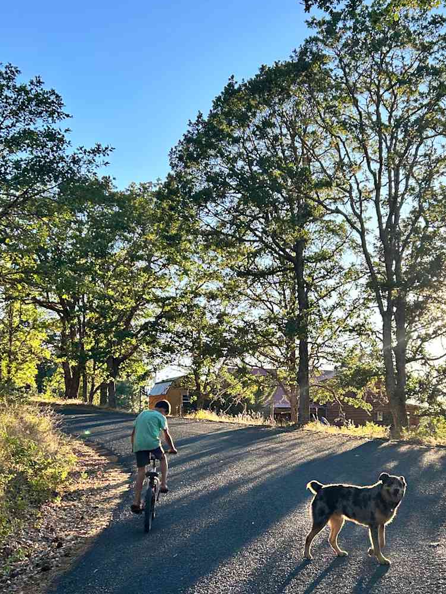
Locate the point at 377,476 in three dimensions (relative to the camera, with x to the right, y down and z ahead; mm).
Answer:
(2980, 3461, 9279)

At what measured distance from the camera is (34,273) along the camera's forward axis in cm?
1742

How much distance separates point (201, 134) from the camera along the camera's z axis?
970 inches

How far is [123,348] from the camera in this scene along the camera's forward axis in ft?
94.2

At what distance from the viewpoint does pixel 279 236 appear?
23520 millimetres

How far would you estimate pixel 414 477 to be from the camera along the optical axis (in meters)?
9.35

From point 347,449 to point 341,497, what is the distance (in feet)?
28.5

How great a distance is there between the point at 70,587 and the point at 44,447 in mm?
5813

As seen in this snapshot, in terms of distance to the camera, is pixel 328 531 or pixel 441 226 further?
pixel 441 226

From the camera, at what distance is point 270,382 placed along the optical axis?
28045 mm

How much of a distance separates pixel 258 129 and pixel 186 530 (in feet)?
66.8

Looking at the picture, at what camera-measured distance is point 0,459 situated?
8364 millimetres

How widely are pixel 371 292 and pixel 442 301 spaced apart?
11.3 feet

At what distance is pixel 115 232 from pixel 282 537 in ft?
71.1

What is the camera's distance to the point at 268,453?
1352 centimetres

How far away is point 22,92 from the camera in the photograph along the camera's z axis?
718 inches

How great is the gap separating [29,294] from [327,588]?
16.3m

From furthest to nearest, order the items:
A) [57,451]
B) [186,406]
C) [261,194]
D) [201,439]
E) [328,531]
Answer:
1. [186,406]
2. [261,194]
3. [201,439]
4. [57,451]
5. [328,531]

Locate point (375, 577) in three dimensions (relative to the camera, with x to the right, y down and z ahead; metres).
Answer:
(1.55, 2.84, 4.74)

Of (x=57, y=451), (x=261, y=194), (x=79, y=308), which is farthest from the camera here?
(x=79, y=308)

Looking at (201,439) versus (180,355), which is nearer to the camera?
(201,439)

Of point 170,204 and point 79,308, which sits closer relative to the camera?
point 170,204

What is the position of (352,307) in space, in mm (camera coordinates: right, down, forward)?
(6219, 517, 24212)
